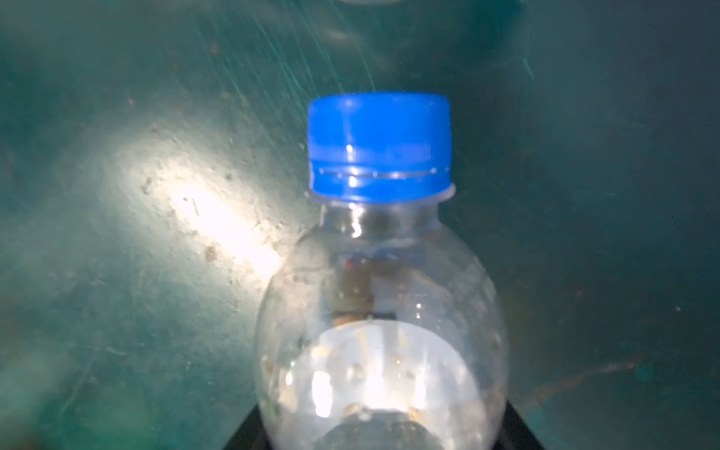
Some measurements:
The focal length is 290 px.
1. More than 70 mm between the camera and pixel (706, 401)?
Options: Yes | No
Yes
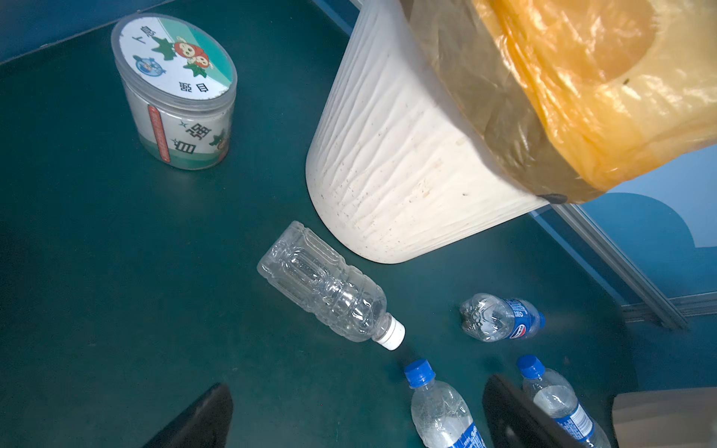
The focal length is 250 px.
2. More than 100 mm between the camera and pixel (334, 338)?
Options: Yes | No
Yes
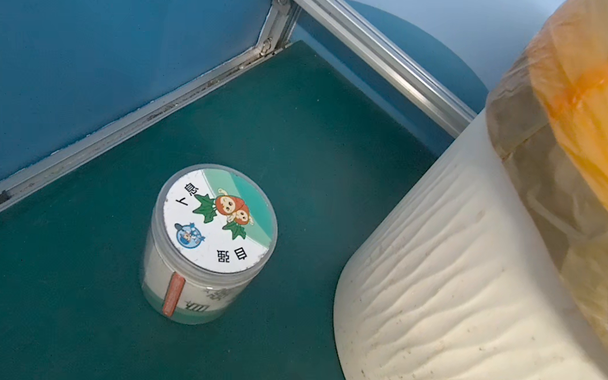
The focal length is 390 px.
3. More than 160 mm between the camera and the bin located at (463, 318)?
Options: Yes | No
Yes
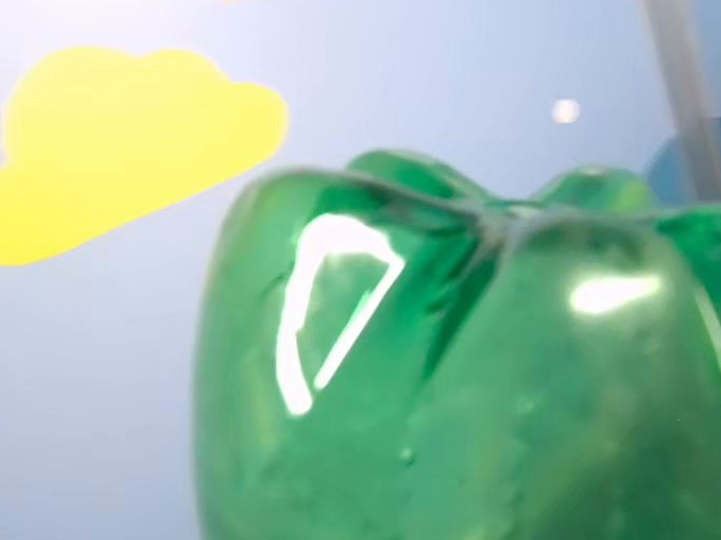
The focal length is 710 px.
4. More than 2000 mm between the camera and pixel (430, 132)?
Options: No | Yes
No
